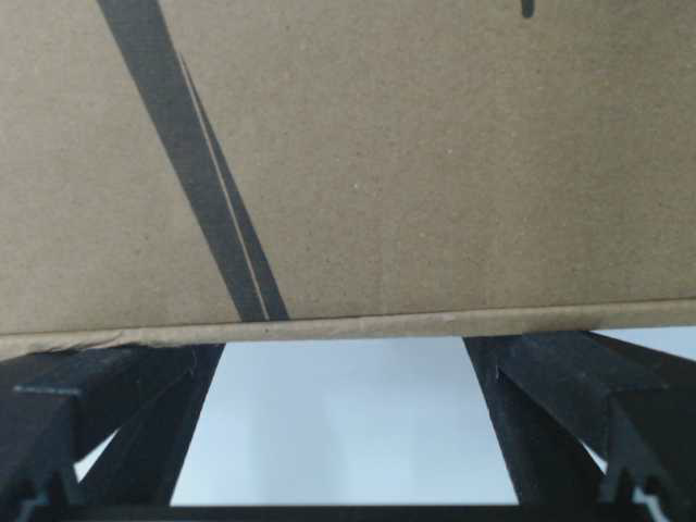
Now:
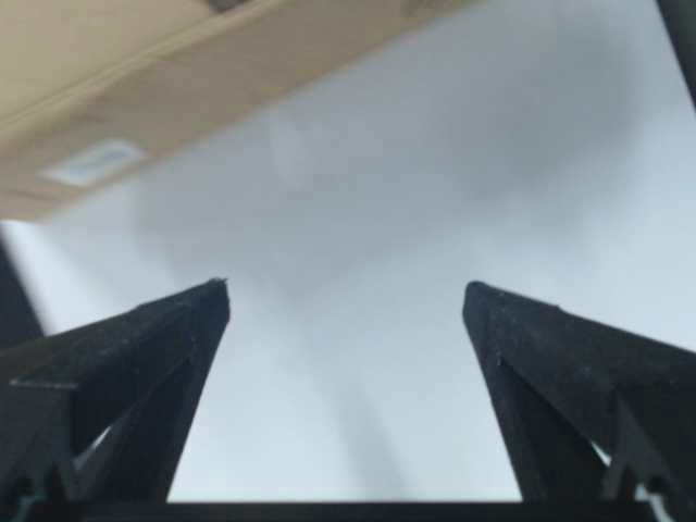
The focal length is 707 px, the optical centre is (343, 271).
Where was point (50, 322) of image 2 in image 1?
hidden
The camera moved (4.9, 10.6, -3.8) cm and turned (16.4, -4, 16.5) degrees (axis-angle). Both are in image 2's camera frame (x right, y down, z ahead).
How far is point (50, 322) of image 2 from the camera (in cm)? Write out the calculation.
Match in image 1: hidden, so can't triangulate
Depth by eye ≈ 26.0 cm
